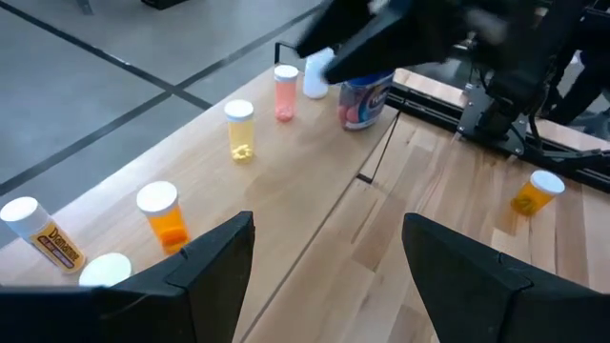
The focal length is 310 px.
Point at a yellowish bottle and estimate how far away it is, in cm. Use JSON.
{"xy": [238, 108], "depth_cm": 28.9}
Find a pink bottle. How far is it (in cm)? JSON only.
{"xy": [287, 72], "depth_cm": 34.3}
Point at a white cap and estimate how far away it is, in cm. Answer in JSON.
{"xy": [107, 271], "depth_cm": 17.5}
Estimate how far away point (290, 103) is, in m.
0.366
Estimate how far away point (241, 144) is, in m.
0.315
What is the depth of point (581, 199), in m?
0.539
